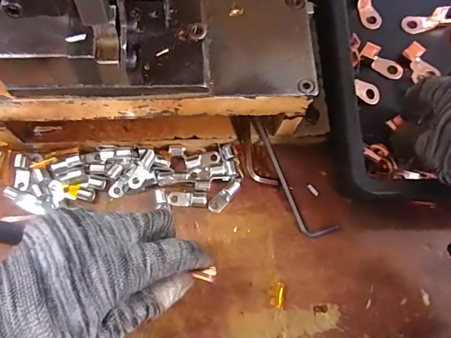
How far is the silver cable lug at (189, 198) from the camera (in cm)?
31.4
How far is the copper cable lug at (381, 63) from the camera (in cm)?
34.2
